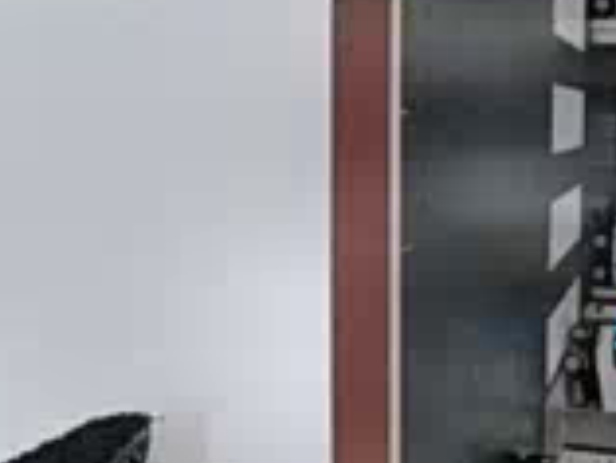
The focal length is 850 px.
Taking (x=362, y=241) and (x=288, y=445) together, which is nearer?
(x=288, y=445)

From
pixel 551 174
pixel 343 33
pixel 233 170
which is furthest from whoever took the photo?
pixel 551 174

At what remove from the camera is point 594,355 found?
7511 mm

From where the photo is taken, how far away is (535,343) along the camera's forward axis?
6.084 meters

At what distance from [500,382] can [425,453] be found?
1430mm

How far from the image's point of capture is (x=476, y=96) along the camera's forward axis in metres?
4.233

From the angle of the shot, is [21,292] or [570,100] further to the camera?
[570,100]

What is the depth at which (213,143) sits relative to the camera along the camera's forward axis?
434mm

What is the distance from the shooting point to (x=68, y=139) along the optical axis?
1.138ft

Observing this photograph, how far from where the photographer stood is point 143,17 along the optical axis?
0.381 metres

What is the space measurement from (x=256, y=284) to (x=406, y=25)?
2.899 m

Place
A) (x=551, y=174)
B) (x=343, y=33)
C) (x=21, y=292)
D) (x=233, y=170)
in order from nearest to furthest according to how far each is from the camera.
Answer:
1. (x=21, y=292)
2. (x=233, y=170)
3. (x=343, y=33)
4. (x=551, y=174)

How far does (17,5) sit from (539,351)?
6.247 meters

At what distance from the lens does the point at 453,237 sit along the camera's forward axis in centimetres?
400.5

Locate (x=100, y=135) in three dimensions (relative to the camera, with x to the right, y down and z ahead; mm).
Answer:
(-80, -39, 362)

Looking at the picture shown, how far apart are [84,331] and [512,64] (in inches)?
193.60

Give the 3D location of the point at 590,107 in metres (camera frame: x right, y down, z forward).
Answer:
(2.939, -1.295, 8.510)

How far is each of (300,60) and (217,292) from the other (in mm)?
146

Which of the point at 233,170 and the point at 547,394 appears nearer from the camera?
the point at 233,170

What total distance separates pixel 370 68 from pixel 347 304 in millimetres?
806

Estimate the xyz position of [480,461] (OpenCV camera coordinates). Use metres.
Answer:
(0.957, 1.277, 4.690)

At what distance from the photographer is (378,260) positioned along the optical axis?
10.292ft

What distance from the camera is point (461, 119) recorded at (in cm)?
399.6
